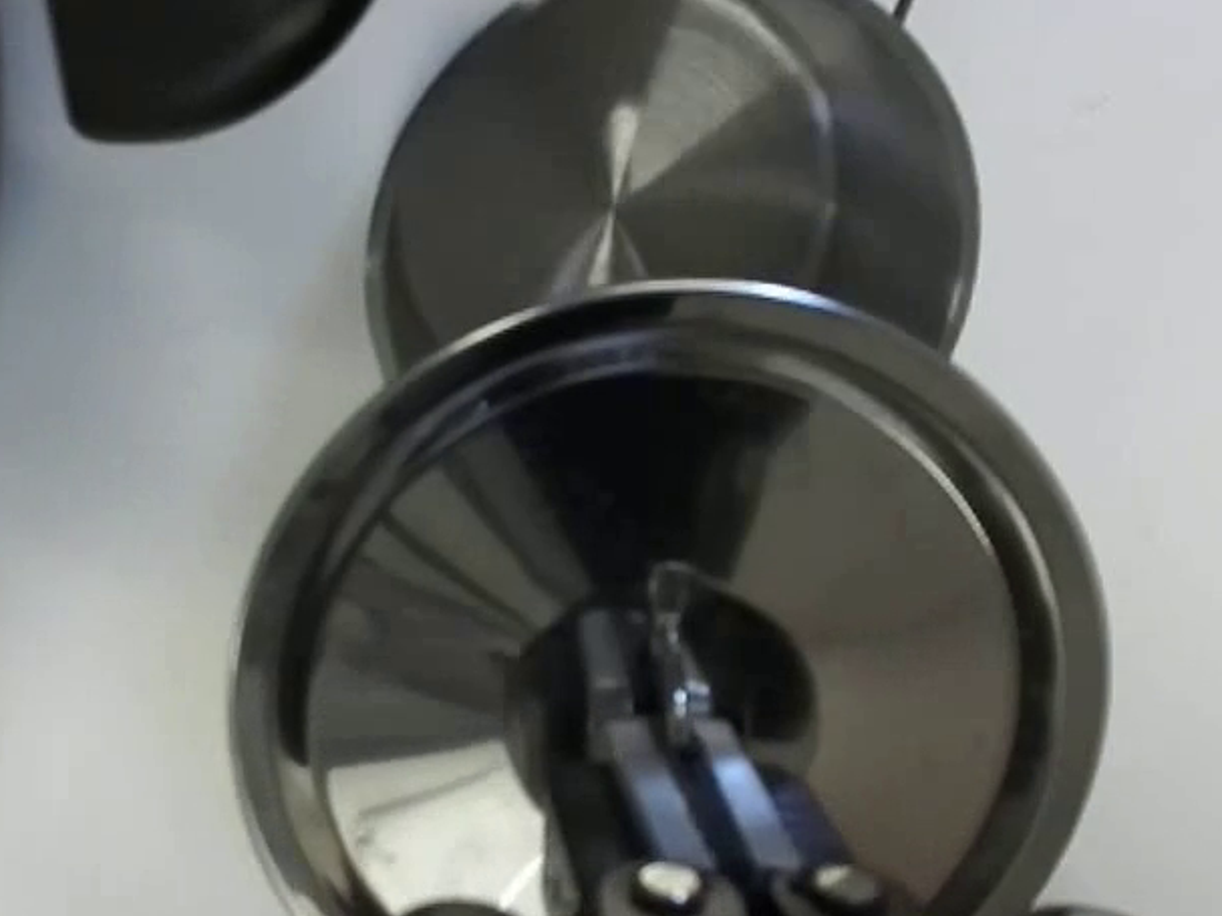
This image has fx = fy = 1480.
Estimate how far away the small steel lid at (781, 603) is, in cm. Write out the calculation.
Actual span ≈ 9.9 cm
Edges: (244, 622), (1097, 593)
Span in pixels = √((1097 − 244)² + (622 − 593)²) = 853 px
Depth = focal length × actual span / span in pixels = 1480 × 9.9 / 853 = 17.2 cm
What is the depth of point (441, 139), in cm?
22.8
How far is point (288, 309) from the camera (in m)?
0.304
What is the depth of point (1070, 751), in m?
0.170
